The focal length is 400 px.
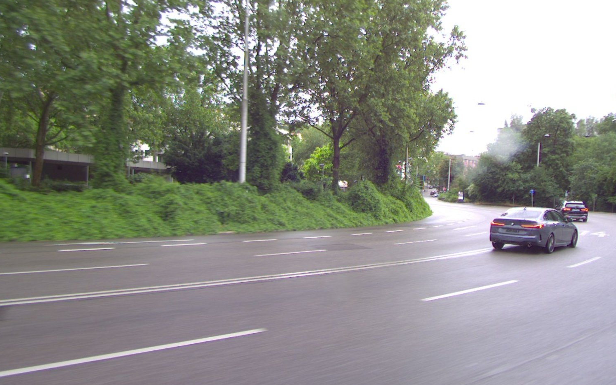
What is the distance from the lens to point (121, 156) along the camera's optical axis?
2061cm

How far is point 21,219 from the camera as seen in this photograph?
50.2 ft

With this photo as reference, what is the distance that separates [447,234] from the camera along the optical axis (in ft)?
58.0

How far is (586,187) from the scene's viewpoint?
62.9 meters

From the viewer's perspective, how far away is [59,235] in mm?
15277

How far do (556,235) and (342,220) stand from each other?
13125 mm

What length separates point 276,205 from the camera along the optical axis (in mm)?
23072

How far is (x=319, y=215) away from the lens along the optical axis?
79.5ft

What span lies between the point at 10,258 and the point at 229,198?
1109 cm

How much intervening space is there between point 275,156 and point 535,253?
52.8ft

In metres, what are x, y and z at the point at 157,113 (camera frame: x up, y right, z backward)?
(9.21, -18.29, -49.48)

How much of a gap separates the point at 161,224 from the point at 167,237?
7.83 feet

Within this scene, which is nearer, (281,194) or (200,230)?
(200,230)

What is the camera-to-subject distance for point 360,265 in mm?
9462

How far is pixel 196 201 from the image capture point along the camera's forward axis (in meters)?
20.1

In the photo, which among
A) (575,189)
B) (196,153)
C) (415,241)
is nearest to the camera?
(415,241)

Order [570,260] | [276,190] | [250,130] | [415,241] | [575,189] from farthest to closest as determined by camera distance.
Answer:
[575,189] → [250,130] → [276,190] → [415,241] → [570,260]

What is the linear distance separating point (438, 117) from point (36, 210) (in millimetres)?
32132

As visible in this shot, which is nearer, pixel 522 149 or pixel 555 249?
pixel 555 249

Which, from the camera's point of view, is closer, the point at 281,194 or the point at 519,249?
the point at 519,249

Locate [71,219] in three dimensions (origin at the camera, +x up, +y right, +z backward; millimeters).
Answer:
(-1025, -9282, -15909)

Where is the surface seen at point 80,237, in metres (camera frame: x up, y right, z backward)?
(-1.67, -8.79, -15.67)

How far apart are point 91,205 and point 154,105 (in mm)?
37513
